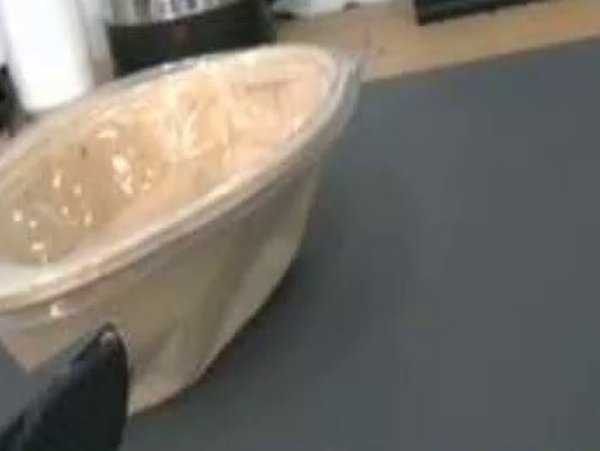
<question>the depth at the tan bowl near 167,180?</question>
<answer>About 407mm.</answer>
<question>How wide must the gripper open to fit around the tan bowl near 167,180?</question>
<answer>About 125mm.</answer>
